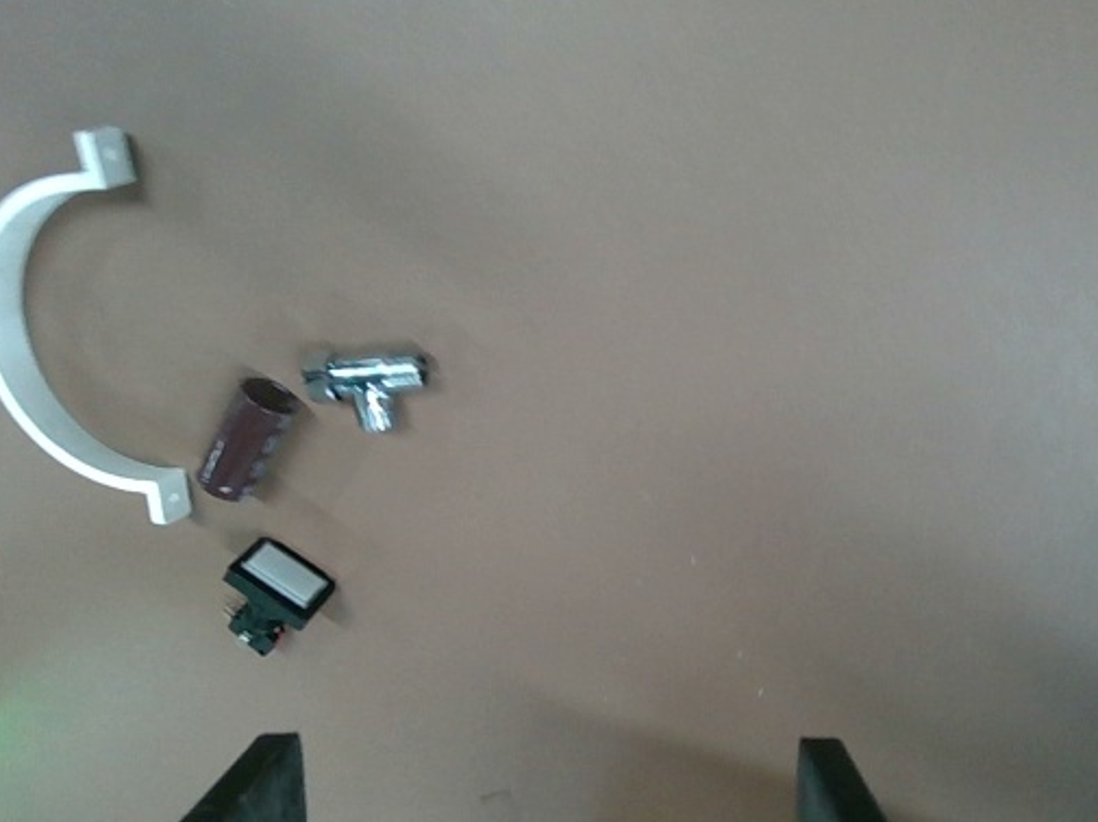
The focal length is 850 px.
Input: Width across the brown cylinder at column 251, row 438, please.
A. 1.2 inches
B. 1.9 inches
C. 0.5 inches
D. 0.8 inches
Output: A
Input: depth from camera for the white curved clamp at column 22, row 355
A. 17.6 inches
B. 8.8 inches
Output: A
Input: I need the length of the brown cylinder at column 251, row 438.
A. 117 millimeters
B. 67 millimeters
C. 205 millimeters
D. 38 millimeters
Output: B
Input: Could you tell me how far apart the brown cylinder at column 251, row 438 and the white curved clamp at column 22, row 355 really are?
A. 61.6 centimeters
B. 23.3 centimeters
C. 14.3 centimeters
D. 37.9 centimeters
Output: C
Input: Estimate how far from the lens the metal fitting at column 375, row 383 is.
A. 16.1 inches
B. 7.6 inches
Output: A
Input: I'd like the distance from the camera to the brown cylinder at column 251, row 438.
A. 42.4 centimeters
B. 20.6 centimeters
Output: A
